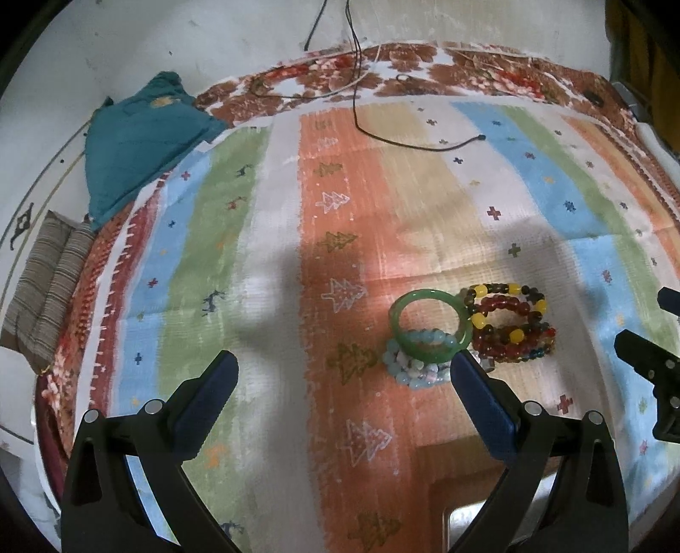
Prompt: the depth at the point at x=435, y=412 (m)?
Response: 0.181 metres

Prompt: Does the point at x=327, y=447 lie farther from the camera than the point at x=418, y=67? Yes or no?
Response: No

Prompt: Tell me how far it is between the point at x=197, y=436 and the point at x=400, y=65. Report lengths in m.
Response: 0.804 metres

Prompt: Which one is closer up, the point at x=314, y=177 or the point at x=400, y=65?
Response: The point at x=314, y=177

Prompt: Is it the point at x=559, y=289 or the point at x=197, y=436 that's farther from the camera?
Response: The point at x=559, y=289

